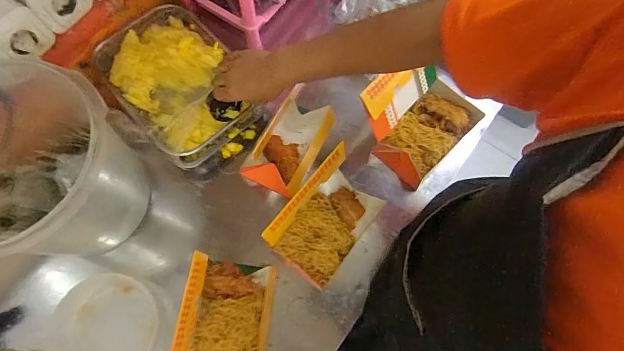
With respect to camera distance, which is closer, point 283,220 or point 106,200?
point 283,220

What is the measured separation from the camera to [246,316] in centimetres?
57.7

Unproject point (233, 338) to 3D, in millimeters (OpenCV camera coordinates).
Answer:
(-116, 240, 563)

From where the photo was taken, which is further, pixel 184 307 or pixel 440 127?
pixel 440 127

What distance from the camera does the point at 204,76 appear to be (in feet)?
2.394

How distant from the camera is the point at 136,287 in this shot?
62.6 centimetres

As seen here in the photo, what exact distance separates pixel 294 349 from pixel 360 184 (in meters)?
0.300

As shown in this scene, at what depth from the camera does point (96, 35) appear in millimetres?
702

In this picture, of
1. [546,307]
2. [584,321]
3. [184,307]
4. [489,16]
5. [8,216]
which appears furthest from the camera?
[8,216]

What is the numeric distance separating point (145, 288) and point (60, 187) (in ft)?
0.683

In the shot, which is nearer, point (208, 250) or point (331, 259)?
point (331, 259)

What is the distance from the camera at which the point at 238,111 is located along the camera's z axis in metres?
0.690

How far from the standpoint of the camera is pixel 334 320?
62.7 cm

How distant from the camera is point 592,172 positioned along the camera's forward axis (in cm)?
22.8

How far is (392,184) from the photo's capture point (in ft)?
2.322

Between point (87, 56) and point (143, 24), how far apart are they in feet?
0.393

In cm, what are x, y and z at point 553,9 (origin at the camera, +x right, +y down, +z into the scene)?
(19.3, -13.2, 30.4)

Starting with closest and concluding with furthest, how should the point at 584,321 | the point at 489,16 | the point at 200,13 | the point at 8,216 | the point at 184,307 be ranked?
the point at 584,321
the point at 489,16
the point at 184,307
the point at 8,216
the point at 200,13

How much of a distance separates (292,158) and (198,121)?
0.190 meters

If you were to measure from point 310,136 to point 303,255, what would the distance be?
233 millimetres

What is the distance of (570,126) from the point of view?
27.4 centimetres

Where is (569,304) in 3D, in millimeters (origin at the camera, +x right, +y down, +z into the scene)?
(148, 75, 220)

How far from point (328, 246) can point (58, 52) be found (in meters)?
0.592
